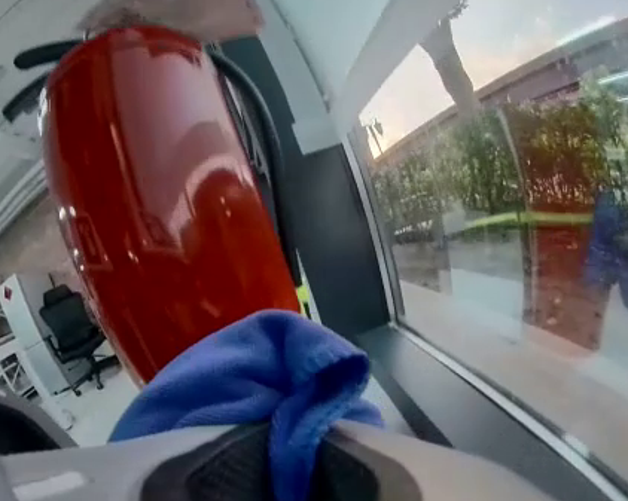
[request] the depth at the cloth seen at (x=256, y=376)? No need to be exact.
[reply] Depth: 9 cm.
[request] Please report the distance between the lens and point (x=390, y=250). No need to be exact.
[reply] Around 36 cm.
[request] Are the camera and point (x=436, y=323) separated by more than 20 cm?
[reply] yes
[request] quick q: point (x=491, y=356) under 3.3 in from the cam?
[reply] no
